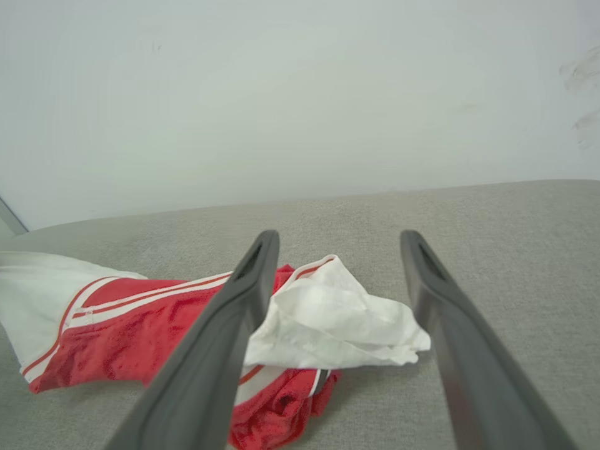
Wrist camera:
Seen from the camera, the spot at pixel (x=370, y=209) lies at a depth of 41.1 cm.
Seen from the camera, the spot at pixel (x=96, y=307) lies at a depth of 25.3 cm.
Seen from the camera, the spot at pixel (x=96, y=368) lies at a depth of 24.0 cm.
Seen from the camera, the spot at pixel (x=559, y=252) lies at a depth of 26.9 cm.
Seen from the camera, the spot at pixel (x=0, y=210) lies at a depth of 90.5 cm.
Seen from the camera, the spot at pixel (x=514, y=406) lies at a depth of 5.2 cm.
